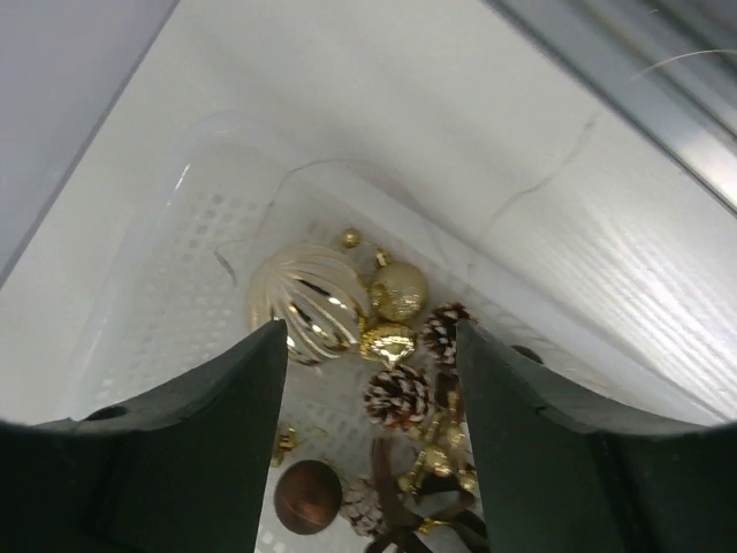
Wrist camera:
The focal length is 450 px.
Operator: fingertips to the white basket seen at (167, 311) under 8 cm? Yes or no?
Robot: No.
